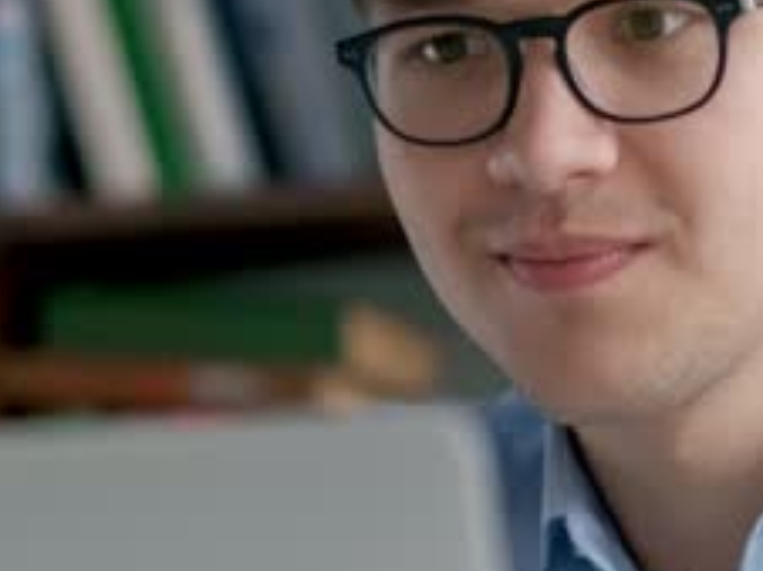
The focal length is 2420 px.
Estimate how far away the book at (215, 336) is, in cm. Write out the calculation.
Edge pixels: (44, 301), (440, 354)
Physical size ~ 36.6 cm
Size in pixels = sqrt((440 - 44)**2 + (354 - 301)**2) = 400 px
Distance = focal length * physical size / size in pixels = 2420 * 36.6 / 400 = 221.4 cm
